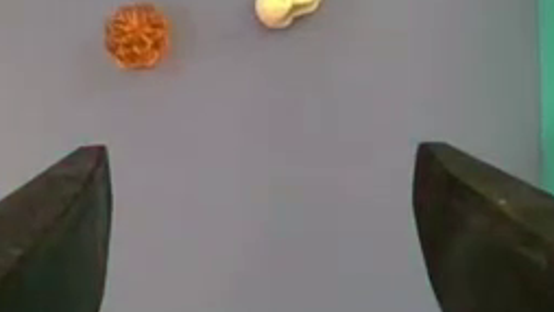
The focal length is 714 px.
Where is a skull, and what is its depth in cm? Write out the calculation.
Pixel: (286, 5)
Edge pixels: (253, 4), (319, 4)
Apparent size = 319 − 253 = 66 px
True size ≈ 2.3 cm
Depth = focal length × true size / apparent size = 714 × 2.3 / 66 = 24.9 cm
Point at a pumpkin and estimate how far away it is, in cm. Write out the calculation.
Pixel: (136, 33)
Edge pixels: (103, 36), (169, 36)
Apparent size = 169 − 103 = 66 px
True size ≈ 2.4 cm
Depth = focal length × true size / apparent size = 714 × 2.4 / 66 = 26.0 cm
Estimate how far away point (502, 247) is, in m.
0.08
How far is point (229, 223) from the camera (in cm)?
24.2
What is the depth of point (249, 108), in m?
0.25
